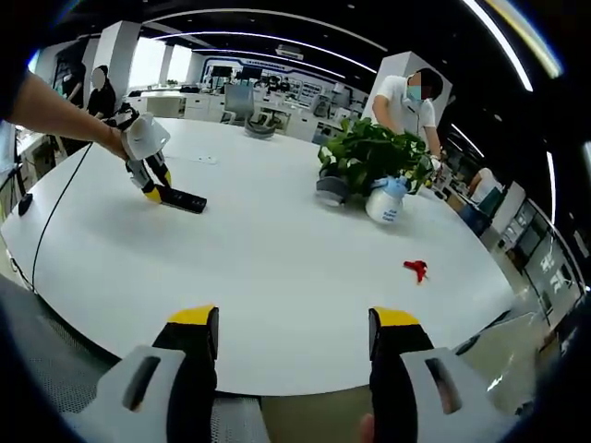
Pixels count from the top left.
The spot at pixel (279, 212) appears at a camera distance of 18.2 in.
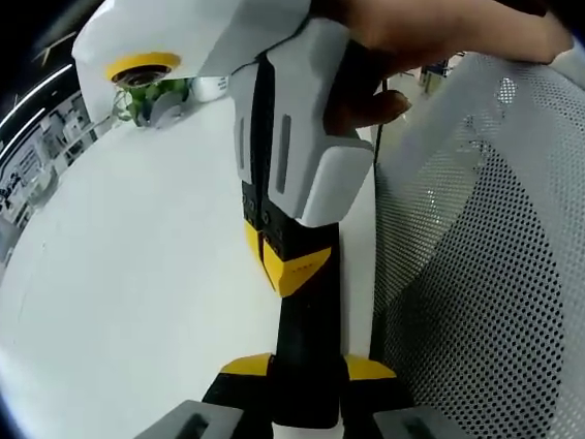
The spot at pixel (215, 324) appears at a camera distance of 5.2 in.
